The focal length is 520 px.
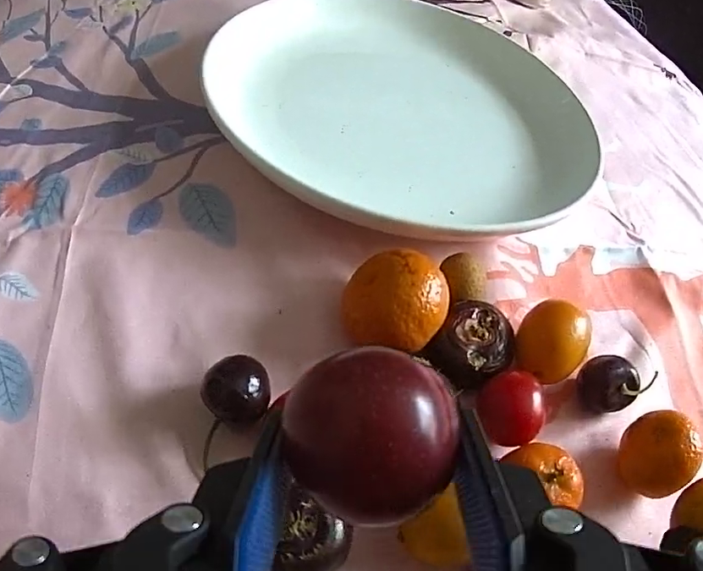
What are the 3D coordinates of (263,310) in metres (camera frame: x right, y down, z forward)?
(-0.039, 0.011, 0.229)

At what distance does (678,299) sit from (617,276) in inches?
1.76

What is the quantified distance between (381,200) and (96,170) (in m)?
0.16

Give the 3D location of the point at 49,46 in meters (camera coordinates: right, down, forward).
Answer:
(-0.240, -0.188, 0.329)

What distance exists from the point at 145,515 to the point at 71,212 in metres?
0.16

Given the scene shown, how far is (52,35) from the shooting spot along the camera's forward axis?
338 millimetres

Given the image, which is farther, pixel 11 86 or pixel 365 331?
pixel 11 86

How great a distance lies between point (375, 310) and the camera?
0.20 meters

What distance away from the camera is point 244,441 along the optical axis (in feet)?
0.63

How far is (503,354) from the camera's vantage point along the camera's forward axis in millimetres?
217

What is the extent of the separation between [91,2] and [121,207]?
10.63 inches

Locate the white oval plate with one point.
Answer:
[573, 174]

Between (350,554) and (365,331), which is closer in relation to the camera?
(350,554)

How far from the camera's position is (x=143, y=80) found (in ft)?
1.02

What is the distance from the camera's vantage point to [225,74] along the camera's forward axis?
0.29m

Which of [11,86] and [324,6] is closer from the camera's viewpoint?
[11,86]

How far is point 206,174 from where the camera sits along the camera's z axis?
0.882 feet

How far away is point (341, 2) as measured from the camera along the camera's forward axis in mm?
361

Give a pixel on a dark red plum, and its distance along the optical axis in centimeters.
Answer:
[370, 433], 9.6 centimeters
